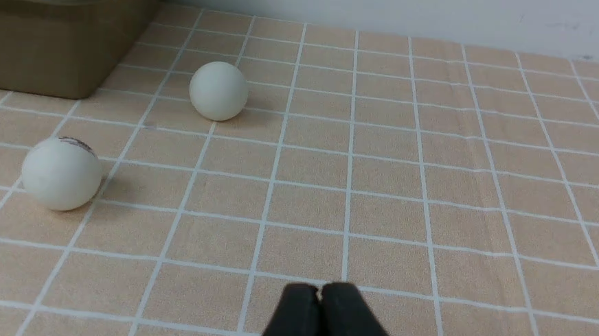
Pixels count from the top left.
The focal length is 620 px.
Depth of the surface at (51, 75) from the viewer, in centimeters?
Looks like 41.7 cm.
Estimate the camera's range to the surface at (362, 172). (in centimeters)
Close to 40.5 cm.
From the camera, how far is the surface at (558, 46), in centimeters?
Estimated at 57.2 cm.
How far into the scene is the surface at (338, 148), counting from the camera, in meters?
Somewhere near 0.424 m.
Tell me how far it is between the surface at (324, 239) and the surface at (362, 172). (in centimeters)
approx 7.2 cm
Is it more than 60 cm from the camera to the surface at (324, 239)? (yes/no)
No
